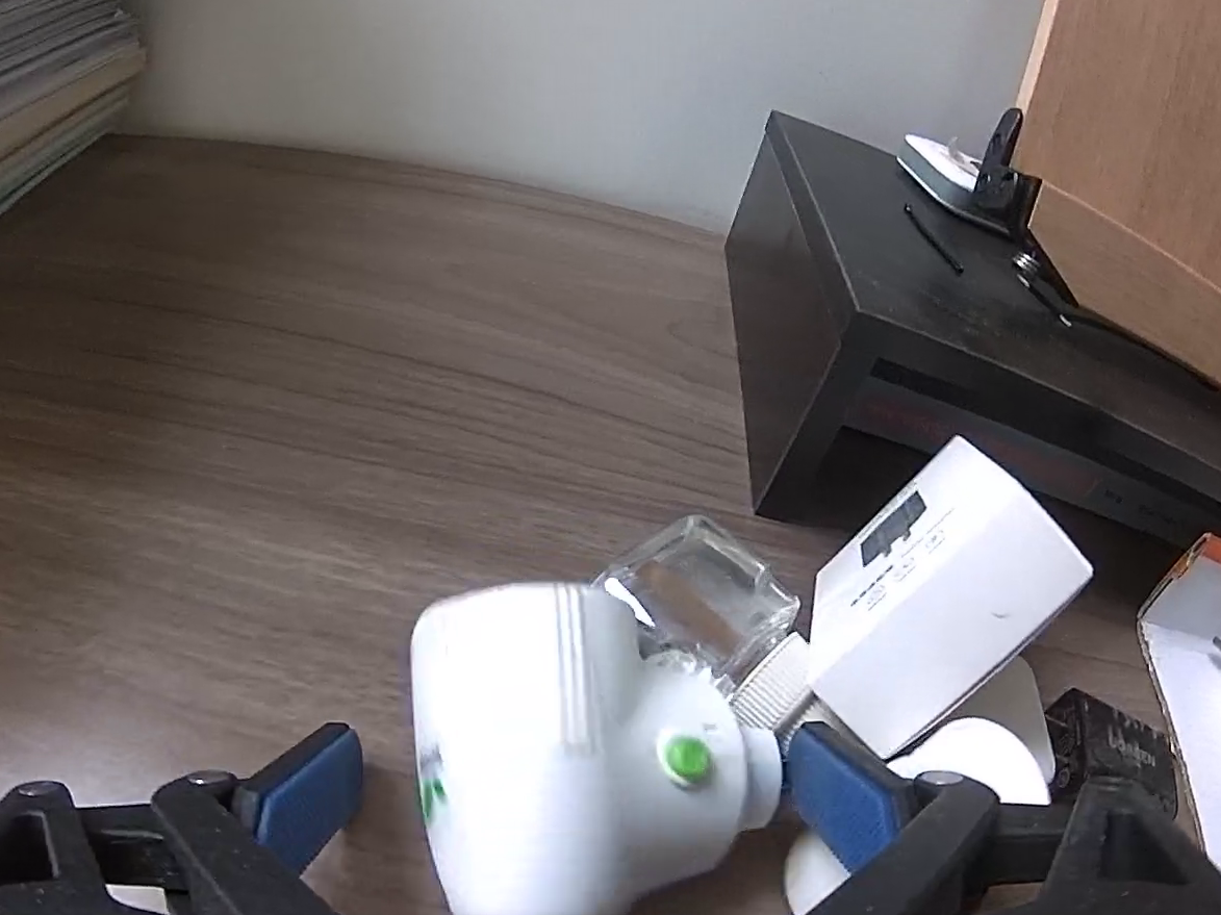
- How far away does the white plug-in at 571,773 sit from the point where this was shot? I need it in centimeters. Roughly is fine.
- 11 centimeters
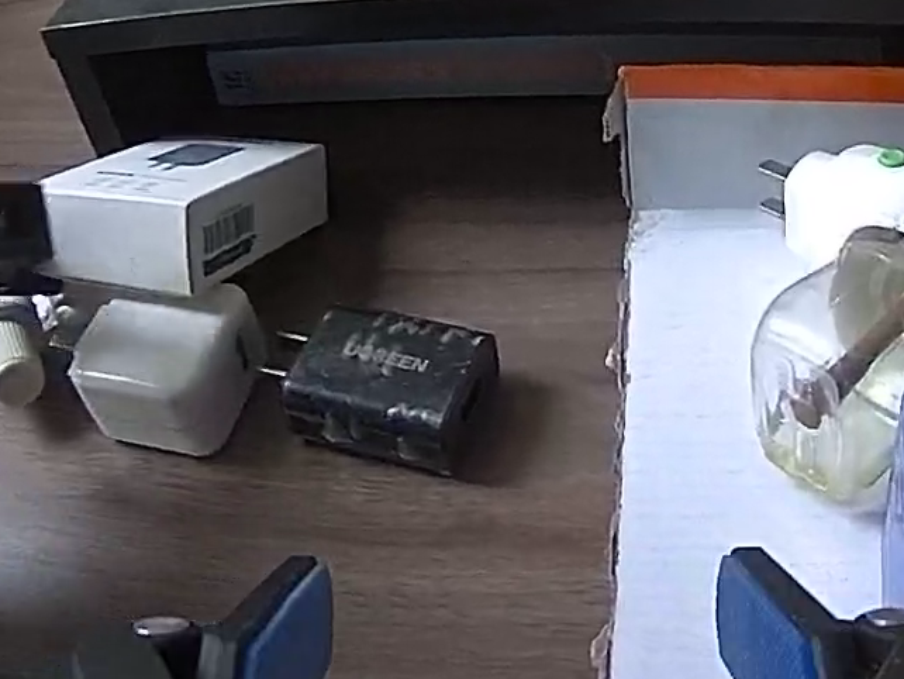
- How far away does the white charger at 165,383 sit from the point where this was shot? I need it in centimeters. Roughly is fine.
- 25 centimeters
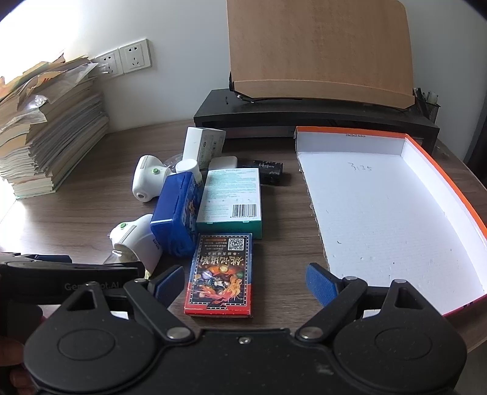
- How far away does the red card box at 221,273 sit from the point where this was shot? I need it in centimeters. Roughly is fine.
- 20 centimeters
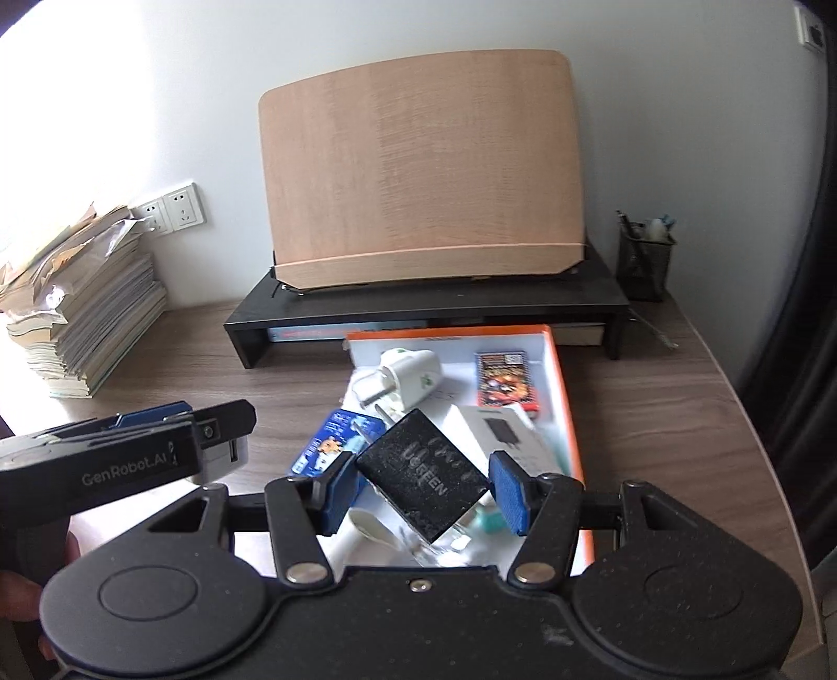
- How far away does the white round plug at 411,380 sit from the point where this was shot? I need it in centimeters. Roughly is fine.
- 38 centimeters
